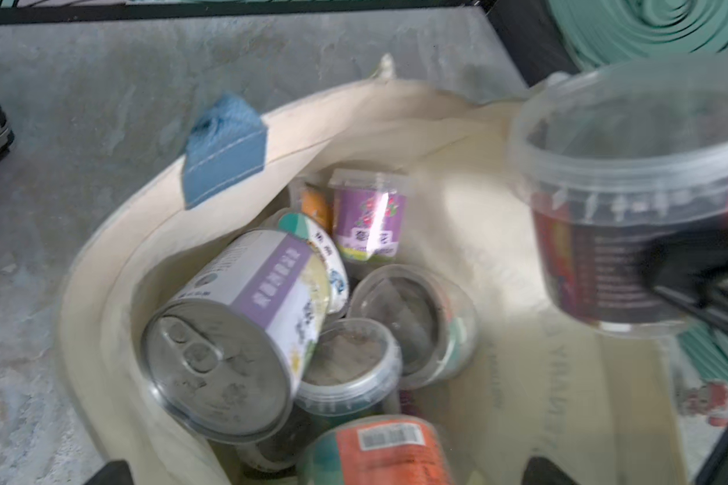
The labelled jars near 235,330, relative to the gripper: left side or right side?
left
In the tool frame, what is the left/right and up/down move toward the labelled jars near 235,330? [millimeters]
left 41 mm; down 21 mm
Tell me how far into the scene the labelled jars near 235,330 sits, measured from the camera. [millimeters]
175 mm
